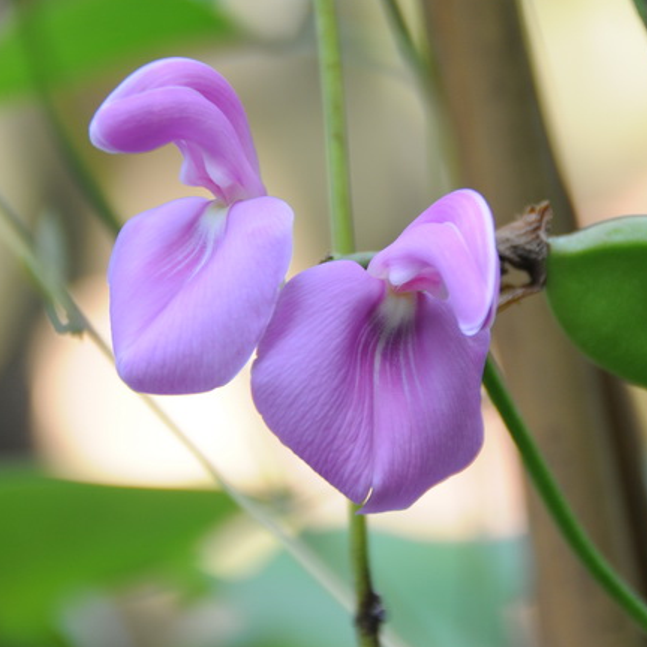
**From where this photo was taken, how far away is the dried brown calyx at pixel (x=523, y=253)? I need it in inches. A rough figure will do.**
7

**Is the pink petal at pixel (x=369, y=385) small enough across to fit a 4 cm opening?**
yes

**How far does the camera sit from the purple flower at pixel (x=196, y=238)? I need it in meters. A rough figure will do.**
0.17

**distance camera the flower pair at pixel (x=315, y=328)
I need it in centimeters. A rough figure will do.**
16

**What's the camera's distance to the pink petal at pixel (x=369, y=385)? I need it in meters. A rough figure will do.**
0.16

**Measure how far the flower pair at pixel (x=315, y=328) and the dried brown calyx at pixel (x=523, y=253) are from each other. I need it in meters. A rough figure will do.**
0.03

